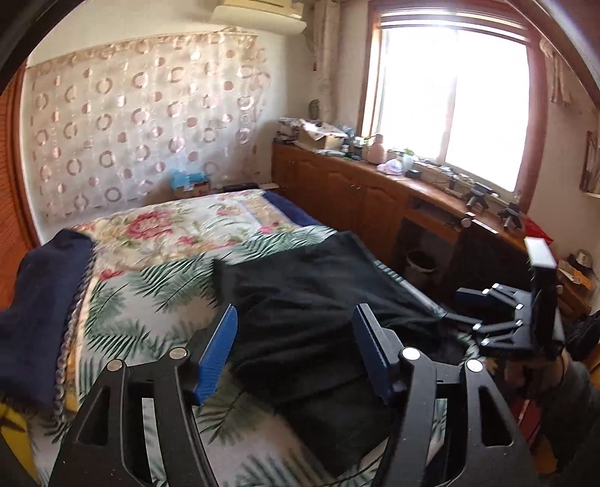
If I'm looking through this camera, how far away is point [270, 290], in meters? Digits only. 0.318
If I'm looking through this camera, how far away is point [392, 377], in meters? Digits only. 0.066
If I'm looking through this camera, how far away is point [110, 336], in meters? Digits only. 0.230
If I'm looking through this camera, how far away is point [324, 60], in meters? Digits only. 1.541
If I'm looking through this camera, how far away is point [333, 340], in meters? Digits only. 0.240
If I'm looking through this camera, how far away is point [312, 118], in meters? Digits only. 2.050
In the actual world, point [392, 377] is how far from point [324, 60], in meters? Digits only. 2.307
